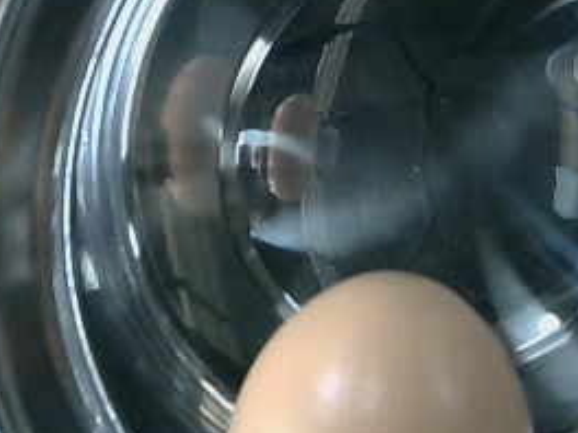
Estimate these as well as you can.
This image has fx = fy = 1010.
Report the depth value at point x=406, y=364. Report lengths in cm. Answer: Depth: 11.9 cm.
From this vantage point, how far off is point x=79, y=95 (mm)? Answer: Estimated at 204 mm.
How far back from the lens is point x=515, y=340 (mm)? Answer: Roughly 309 mm from the viewpoint.
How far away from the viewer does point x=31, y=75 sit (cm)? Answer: Point x=31, y=75 sits about 19.2 cm away.
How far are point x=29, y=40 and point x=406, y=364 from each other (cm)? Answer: Close to 10.6 cm.
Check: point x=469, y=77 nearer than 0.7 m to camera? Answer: yes
